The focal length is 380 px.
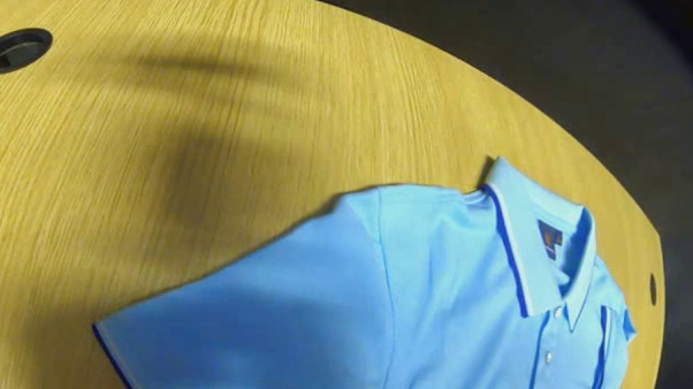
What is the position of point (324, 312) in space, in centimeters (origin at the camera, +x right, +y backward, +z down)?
(-0.9, -16.6, 6.2)

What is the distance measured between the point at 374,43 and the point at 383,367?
0.882ft

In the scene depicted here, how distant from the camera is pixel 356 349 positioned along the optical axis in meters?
0.166

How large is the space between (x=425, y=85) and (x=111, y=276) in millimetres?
270

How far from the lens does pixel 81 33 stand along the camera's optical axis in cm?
18.9

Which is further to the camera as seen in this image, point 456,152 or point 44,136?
point 456,152

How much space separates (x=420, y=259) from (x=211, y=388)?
0.136 metres

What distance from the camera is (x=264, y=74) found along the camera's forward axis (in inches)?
8.83

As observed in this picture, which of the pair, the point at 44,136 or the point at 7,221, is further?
the point at 44,136

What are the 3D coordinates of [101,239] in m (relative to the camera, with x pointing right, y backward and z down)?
(-0.110, -0.139, 0.020)

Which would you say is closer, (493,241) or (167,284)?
(167,284)

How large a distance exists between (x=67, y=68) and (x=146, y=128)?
0.082m

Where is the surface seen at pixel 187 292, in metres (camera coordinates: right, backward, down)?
(-0.069, -0.143, 0.048)

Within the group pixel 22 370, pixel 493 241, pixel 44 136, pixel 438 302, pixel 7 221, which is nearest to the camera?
pixel 22 370

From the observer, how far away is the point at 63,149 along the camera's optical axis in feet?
0.492

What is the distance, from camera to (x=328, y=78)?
9.64 inches

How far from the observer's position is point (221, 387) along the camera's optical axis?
13.0 centimetres

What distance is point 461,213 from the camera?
0.233 m

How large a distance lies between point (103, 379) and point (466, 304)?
0.674 ft

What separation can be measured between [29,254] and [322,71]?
0.220 metres

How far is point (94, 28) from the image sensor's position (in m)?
0.196

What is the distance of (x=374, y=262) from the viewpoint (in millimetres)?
189

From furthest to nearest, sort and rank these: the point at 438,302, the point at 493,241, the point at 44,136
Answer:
the point at 493,241 → the point at 438,302 → the point at 44,136
